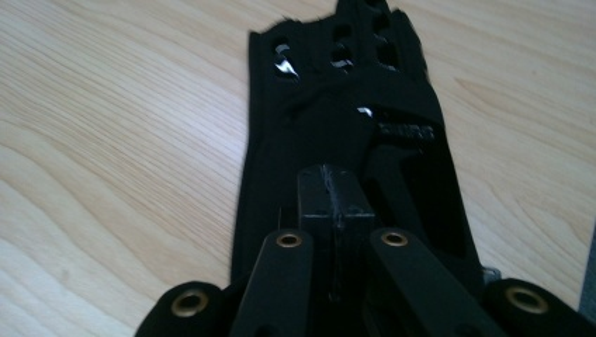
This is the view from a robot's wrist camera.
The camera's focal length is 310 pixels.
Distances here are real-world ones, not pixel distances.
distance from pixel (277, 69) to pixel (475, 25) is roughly 135 millimetres
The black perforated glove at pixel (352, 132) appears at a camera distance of 138 millimetres.
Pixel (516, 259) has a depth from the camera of 131 millimetres.
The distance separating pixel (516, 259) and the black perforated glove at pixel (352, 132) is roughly 89 millimetres.
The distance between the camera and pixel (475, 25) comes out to 195 millimetres.
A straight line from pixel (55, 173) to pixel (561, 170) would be 248 millimetres long.
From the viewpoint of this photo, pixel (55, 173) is 147 millimetres away.
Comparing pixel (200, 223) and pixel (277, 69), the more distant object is pixel (277, 69).
